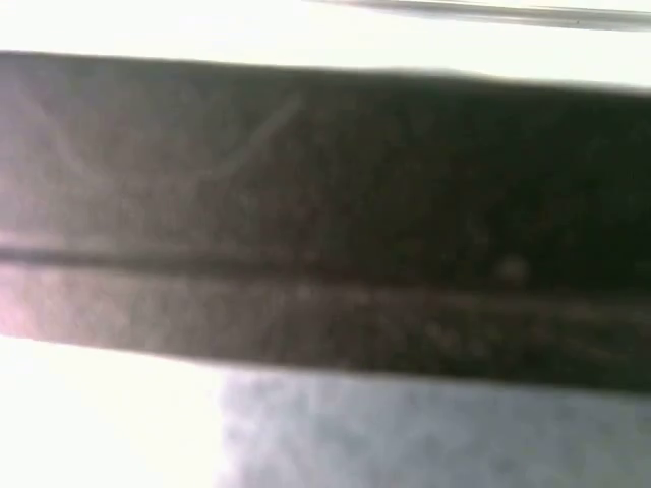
How far back from the lens is the point at x=471, y=22?

18.4 centimetres

